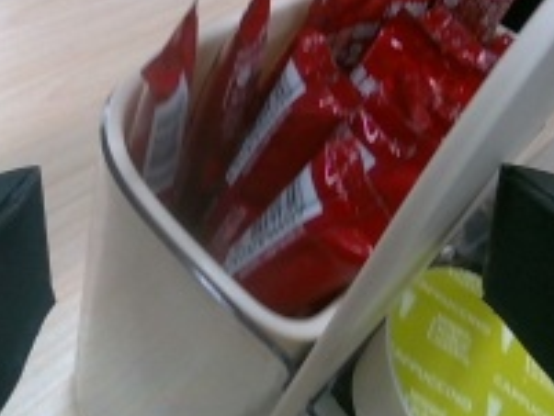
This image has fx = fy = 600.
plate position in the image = not found
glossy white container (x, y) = (177,342)
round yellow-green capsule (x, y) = (467,398)
